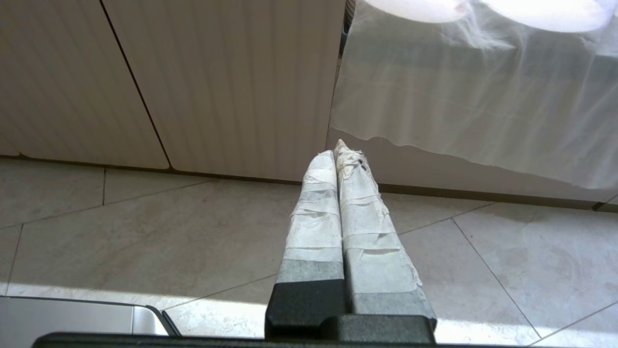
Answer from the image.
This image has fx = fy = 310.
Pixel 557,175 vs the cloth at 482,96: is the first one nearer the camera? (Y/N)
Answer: N.
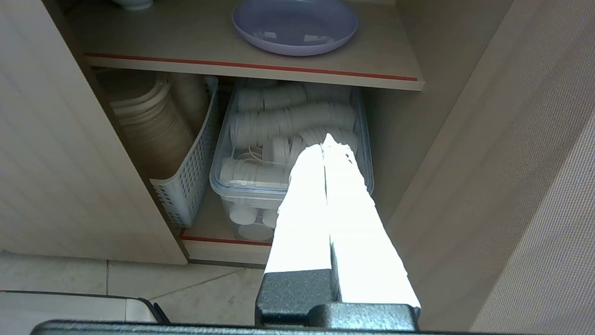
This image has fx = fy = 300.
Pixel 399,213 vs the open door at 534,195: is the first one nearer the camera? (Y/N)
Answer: N.
